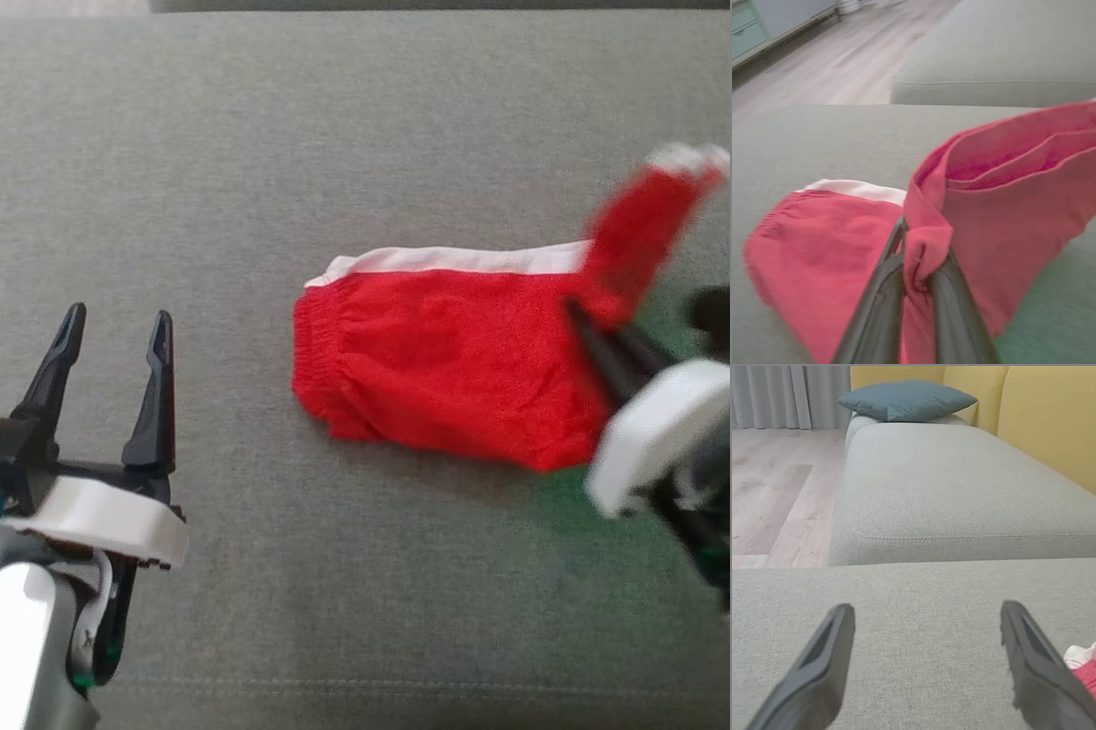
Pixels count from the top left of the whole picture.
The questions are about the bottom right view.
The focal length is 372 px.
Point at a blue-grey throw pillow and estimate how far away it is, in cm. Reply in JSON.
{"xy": [905, 399], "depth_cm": 156.6}
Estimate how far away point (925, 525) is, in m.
0.609
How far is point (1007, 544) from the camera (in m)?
0.612
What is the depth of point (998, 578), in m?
0.403
